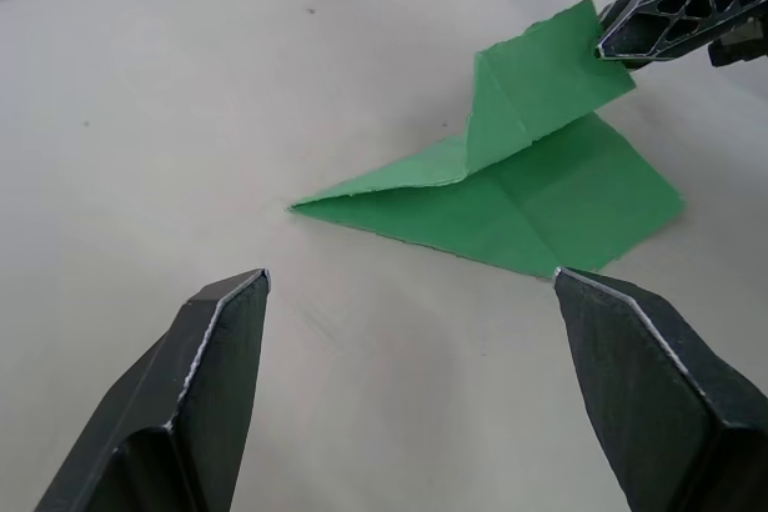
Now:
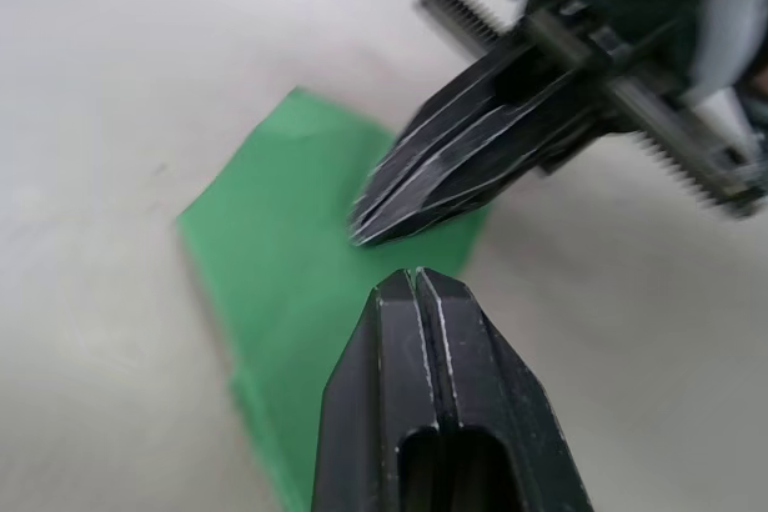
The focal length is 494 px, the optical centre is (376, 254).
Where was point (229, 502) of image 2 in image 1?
[466, 328]
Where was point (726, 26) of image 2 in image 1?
out of view
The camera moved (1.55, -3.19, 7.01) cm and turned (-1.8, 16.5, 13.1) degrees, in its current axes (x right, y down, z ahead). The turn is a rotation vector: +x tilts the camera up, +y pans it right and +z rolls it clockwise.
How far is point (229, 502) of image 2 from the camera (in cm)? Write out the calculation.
Match in image 1: (466, 328)
Lens distortion: small
With the camera's turn undone = (466, 328) rotated by (1.8, -16.5, -13.1) degrees = (336, 305)
Parallax in y = 305 − 502 = -197 px
Pixels from centre = 305 − 254 = 51 px
Depth = (focal length × move down − pixels from centre × move ahead) / parallax = (494 × (-3.19) − 51 × 7.01) / (-197) = (-1575.86 − 357.51) / (-197) = -1933.37 / (-197) = 9.8 cm
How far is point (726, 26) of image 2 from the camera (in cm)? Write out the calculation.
Match in image 1: out of view, so can't triangulate
Depth by eye ≈ 11.8 cm
